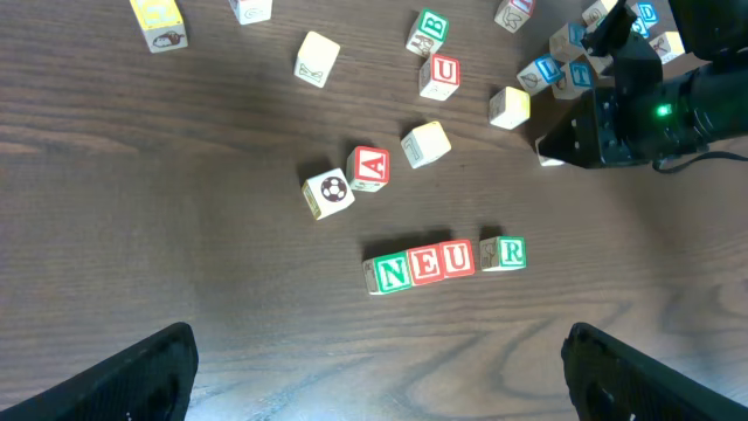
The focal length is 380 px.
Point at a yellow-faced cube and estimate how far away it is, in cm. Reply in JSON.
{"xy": [510, 103], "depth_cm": 38.4}
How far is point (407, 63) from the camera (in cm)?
39.1
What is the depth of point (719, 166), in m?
0.53
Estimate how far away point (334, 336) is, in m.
0.31
